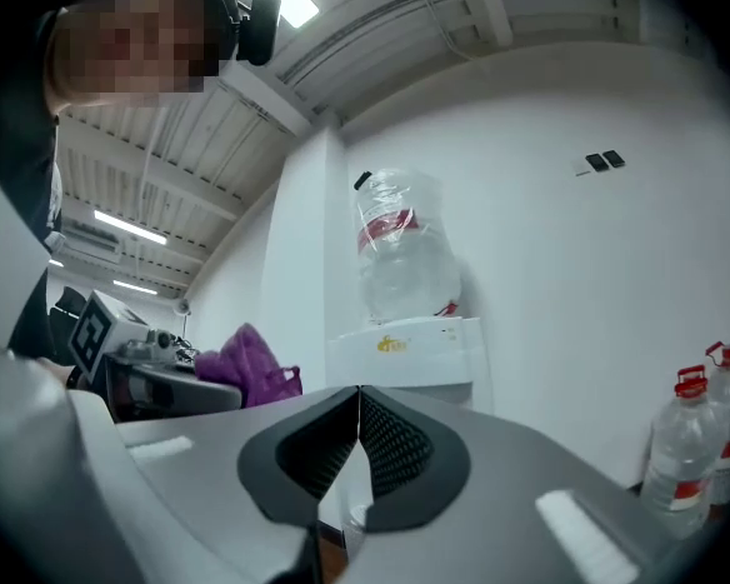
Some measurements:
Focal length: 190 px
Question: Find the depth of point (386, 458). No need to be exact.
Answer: 7 centimetres.

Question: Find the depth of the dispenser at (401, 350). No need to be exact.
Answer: 30 centimetres.

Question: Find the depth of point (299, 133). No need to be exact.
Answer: 140 centimetres.

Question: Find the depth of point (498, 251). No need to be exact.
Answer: 61 centimetres.

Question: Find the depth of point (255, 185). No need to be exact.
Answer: 221 centimetres.

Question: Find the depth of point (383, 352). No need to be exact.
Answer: 32 centimetres.

